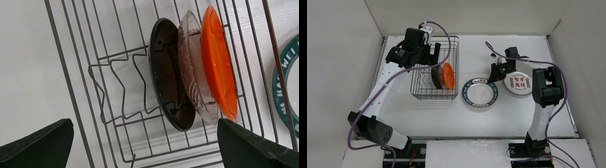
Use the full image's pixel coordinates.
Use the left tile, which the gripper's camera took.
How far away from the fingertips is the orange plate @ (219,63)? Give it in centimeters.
15
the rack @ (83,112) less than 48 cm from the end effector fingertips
yes
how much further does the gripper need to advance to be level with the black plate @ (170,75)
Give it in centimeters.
12
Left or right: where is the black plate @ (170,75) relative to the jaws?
right
